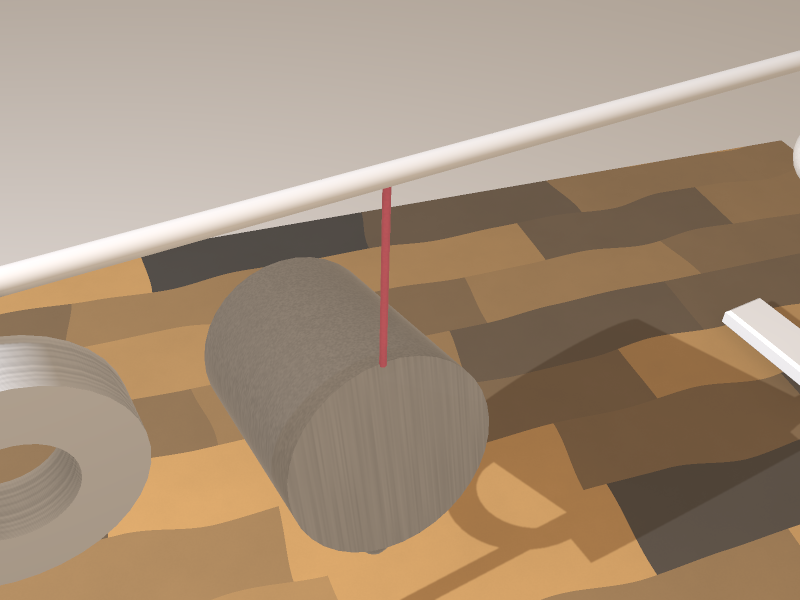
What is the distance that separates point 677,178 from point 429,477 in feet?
1.499

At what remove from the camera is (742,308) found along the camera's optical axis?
0.549 metres

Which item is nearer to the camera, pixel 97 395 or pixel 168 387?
pixel 97 395

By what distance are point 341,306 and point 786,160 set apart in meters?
0.532

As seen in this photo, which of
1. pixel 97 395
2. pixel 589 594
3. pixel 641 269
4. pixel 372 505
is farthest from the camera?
pixel 641 269

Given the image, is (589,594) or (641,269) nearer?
(589,594)

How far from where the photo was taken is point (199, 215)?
211 mm

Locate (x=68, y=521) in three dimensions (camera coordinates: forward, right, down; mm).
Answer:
(224, -86, 57)

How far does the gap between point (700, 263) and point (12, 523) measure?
49.7cm

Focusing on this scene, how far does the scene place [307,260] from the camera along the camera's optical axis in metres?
0.355

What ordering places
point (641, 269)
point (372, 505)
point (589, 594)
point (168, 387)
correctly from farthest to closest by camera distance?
1. point (641, 269)
2. point (168, 387)
3. point (589, 594)
4. point (372, 505)

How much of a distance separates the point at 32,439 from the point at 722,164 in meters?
0.625

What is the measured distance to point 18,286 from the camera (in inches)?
7.67

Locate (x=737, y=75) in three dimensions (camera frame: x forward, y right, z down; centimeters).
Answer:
(28.0, 10.9, -7.2)

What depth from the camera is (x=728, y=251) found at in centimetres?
61.4

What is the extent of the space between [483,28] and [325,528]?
2761 millimetres

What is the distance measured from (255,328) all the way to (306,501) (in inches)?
2.75

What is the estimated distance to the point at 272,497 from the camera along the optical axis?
0.444 meters

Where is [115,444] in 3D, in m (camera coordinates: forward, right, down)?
(0.217, -0.071, 0.036)

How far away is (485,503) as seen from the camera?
17.51 inches

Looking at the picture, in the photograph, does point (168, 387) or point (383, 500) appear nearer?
point (383, 500)

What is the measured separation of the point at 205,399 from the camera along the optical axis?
1.618ft

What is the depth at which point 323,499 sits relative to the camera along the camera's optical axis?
0.955 ft
